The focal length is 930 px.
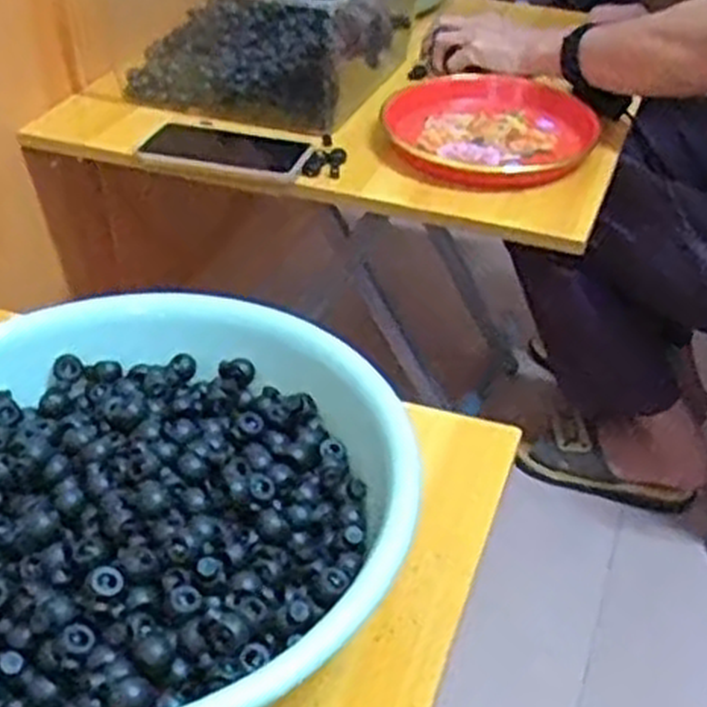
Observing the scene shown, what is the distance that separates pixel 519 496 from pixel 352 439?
2.493ft

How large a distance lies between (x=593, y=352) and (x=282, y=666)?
0.85 meters

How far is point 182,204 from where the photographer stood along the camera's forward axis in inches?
46.58

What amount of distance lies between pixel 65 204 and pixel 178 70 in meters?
0.26

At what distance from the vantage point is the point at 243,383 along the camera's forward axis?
586 mm

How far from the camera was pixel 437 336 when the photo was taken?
148.7 cm

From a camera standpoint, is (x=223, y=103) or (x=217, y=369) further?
(x=223, y=103)

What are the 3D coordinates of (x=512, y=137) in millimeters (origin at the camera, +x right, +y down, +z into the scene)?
(169, -230, 990)

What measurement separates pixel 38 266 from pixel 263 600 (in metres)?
0.72

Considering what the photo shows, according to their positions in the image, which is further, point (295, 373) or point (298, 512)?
point (295, 373)

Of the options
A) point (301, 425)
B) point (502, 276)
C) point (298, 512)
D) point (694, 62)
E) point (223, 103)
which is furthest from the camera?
point (502, 276)

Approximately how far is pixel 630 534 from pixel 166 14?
2.844 feet

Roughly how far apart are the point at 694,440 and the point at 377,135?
597 mm

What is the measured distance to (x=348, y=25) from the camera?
1.03 meters

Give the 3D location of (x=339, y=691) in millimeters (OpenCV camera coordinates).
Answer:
(-7, 174, 479)

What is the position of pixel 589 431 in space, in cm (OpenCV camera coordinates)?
(32.2, 10.7, 126.0)

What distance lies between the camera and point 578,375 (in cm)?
123.9

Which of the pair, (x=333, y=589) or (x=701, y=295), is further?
(x=701, y=295)

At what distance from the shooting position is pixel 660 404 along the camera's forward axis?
1.19 m

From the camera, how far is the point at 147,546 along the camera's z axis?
46.1 cm

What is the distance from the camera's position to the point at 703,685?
3.759 ft

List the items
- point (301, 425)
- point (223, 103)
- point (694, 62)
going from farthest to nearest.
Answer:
point (223, 103) > point (694, 62) > point (301, 425)

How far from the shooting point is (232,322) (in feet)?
1.90
